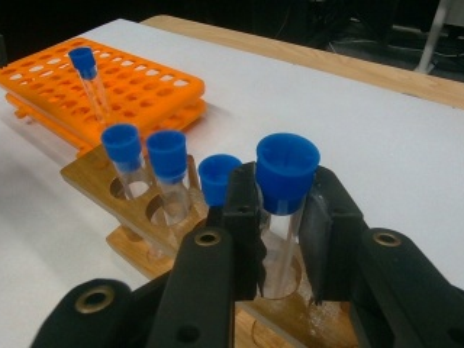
30 mm wide hole, the blue cap at (287, 154) pass or not
(yes/no)
Answer:
yes
What's the distance from my viewpoint to the orange rack at (154, 93)? (Unit: mm) Digits only.
Answer:
309
Report the longest visible dimension of the blue cap at (287, 154). (Unit: mm) Digits only.
Answer:
20
